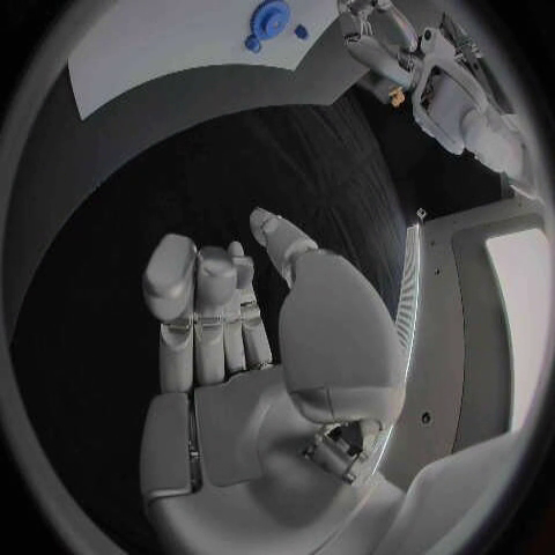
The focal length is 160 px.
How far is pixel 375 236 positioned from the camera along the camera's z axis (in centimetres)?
125.3

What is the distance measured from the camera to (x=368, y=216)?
1204mm

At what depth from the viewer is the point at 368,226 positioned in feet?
3.897

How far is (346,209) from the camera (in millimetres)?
1012

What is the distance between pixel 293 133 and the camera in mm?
787

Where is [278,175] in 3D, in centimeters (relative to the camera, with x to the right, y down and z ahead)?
(2.4, -40.2, 70.6)

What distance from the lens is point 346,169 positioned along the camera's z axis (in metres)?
1.082

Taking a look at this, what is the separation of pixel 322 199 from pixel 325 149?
1.250 ft

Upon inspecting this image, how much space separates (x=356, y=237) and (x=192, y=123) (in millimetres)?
1142

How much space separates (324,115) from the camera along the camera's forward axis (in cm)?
101.0

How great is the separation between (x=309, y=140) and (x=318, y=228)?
0.504 m

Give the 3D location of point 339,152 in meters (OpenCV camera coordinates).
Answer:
(0.542, -0.822, 1.056)

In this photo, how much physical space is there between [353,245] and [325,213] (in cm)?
31.9

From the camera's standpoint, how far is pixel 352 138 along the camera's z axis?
1.237 meters

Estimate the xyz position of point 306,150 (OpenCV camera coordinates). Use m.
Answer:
(0.210, -0.629, 0.837)

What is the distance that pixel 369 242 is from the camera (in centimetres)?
117.1
